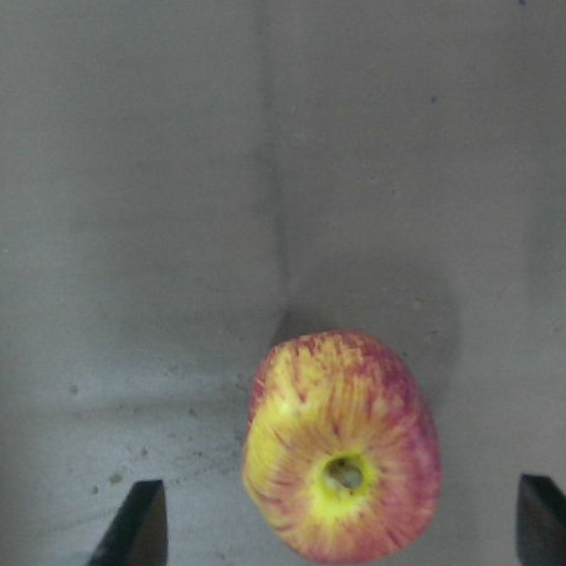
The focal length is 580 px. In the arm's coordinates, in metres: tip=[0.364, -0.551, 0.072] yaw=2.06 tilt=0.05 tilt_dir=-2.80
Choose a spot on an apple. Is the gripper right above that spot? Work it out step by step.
Apple: at (344, 471)
Spot straight below the gripper: (335, 480)
Offset right in the picture ≈ 0.002 m
Offset up in the picture ≈ 0.002 m
Picture right, in the arm's axes = (cos(yaw), sin(yaw)) = (cos(2.06), sin(2.06)) = (-0.470, 0.883)
Picture up, in the arm's axes = (-sin(yaw), cos(yaw)) = (-0.883, -0.470)
Move = offset right × picture right + offset up × picture up = 0.002 × (-0.470, 0.883) + 0.002 × (-0.883, -0.470) = (-0.003, 0.001) m
Target = tip + move = (0.364, -0.551) + (-0.003, 0.001) = (0.361, -0.550) m
Length of the move = √((-0.003)² + 0.001²) = 0.003 m
Lined up (within 0.02 m)? 0.003 < 0.02, so yes
